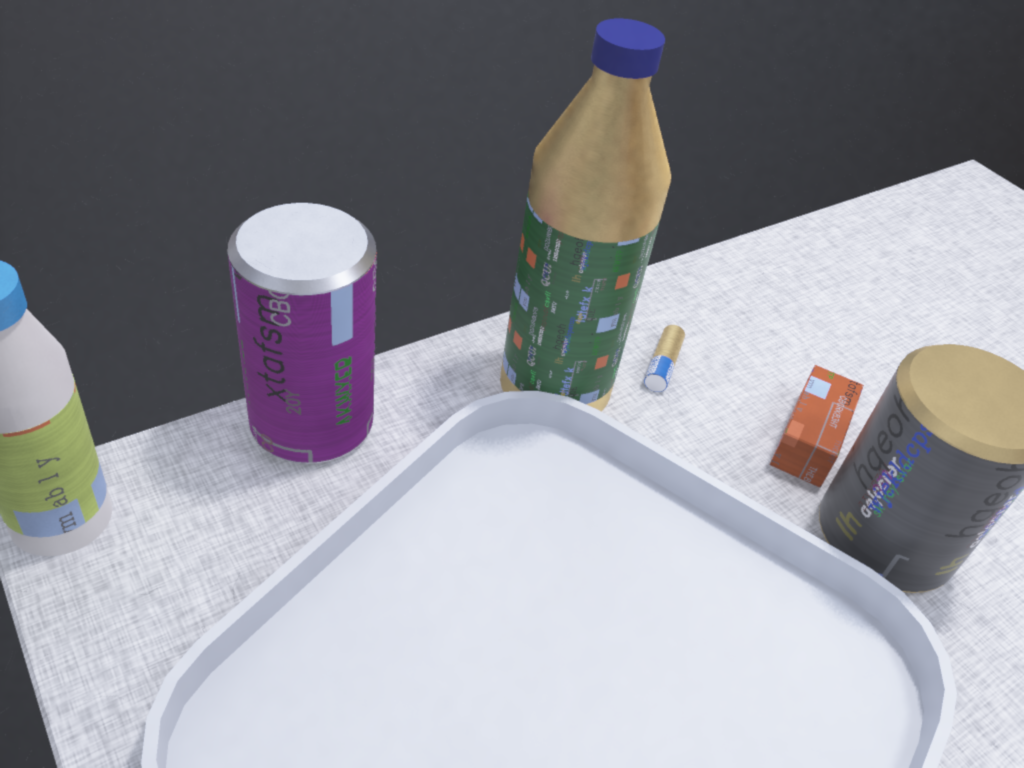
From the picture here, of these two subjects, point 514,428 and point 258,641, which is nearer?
point 258,641

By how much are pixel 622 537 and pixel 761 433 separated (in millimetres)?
123

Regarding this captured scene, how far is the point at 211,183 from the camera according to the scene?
2.268 meters

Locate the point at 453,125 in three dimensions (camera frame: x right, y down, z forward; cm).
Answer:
(-16.7, -73.7, 260.6)

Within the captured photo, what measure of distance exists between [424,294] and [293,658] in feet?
5.576

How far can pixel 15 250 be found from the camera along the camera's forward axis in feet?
6.577

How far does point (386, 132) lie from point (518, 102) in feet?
1.473

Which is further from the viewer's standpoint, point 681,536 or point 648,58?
point 681,536

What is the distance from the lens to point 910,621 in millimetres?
429

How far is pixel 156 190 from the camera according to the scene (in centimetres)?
222.1

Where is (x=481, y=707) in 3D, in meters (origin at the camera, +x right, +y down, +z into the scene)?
(-0.013, 0.139, 0.392)

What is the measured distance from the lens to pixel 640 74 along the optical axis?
1.285 feet

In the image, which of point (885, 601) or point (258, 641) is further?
point (885, 601)

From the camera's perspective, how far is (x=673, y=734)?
394 millimetres

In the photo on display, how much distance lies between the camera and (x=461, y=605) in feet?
1.397

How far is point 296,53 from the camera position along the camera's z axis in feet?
9.187

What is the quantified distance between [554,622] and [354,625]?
0.301ft

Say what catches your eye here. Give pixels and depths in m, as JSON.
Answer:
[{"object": "can", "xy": [930, 467], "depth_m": 0.405}, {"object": "bottle", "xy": [589, 225], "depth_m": 0.424}]
